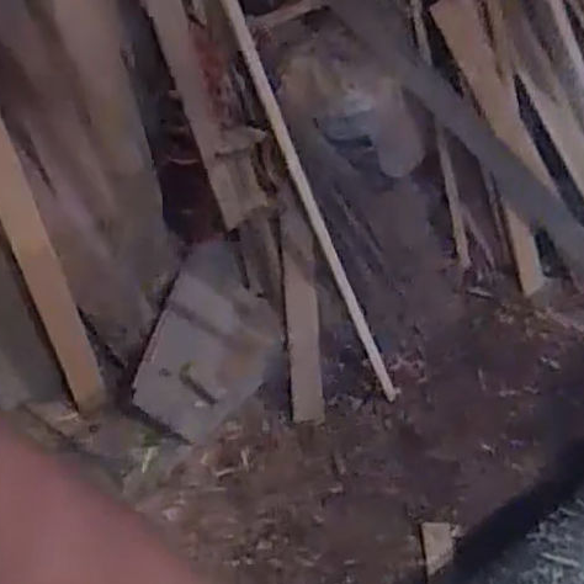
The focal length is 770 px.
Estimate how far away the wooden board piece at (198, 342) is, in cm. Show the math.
Opposite edges: (230, 243), (146, 414)
Physical span ≈ 32.7 cm
Apparent span = sqrt((230 - 146)^2 + (414 - 243)^2) = 191 px
Depth = focal length * physical span / apparent span = 770 * 32.7 / 191 = 131.8 cm
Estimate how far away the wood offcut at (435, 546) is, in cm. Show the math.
Opposite edges: (425, 522), (432, 575)
Physical span ≈ 8.8 cm
Apparent span = sqrt((432 - 425)^2 + (575 - 522)^2) = 53 px
Depth = focal length * physical span / apparent span = 770 * 8.8 / 53 = 127.8 cm
